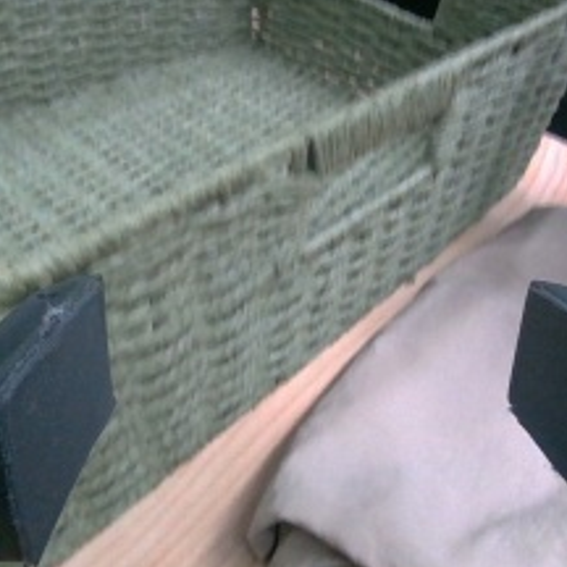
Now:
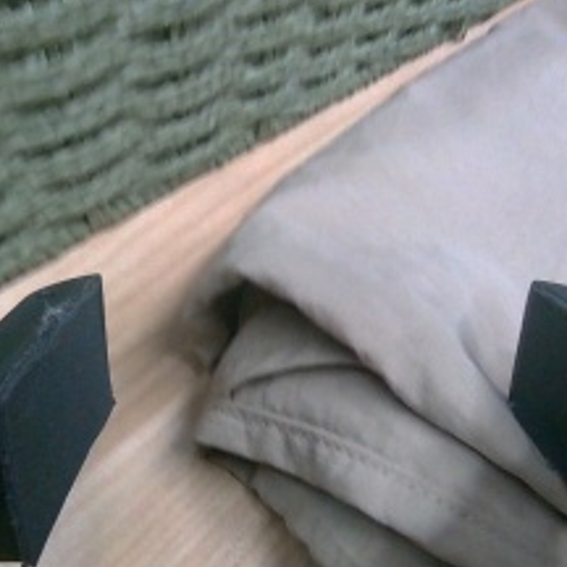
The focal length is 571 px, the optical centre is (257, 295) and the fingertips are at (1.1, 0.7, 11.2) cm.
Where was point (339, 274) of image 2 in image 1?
[339, 504]
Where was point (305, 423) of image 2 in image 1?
out of view
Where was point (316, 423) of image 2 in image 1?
out of view
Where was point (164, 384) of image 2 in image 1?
out of view
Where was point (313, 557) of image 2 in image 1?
out of view
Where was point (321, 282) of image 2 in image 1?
[329, 516]
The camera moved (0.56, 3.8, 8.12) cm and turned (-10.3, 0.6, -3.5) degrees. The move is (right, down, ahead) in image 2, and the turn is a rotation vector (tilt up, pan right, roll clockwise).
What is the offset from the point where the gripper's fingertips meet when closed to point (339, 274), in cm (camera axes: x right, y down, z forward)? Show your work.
Same point in image 1: (339, 504)
Lens distortion: small
With the camera's turn undone = (339, 504) rotated by (10.3, -0.6, 3.5) degrees = (320, 398)
Disparity in y = 398 - 274 = 124 px
Pixels from centre = 398 - 295 = 103 px
Depth = (focal length * move down - pixels from centre * move ahead) / disparity = (571 * 3.8 - 103 * 8.12) / 124 = (2169.8 - 836.36) / 124 = 1333.44 / 124 = 10.8 cm
Right of the camera = (x - centre x) * depth / focal length = (339 - 257) * 10.8 / 571 = 1.6 cm
Down from the camera = (y - centre y) * depth / focal length = (274 - 295) * 10.8 / 571 = -0.4 cm
Offset = (right, down, depth) - fingertips = (1.6, -0.4, 10.8) - (1.1, 0.7, 11.2) = (0.5, -1.1, -0.4) cm
If I closed now, would that point be between the fingertips? maybe
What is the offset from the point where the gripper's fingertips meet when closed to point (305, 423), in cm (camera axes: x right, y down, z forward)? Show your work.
Same point in image 1: out of view, so can't triangulate
Depth by eye ≈ 9.6 cm
Right of the camera = (x - centre x) * depth / focal length = (305 - 257) * 9.6 / 571 = 0.8 cm
Down from the camera = (y - centre y) * depth / focal length = (423 - 295) * 9.6 / 571 = 2.2 cm
Offset = (right, down, depth) - fingertips = (0.8, 2.2, 9.6) - (1.1, 0.7, 11.2) = (-0.3, 1.5, -1.6) cm
If I closed now, would that point be between the fingertips? yes
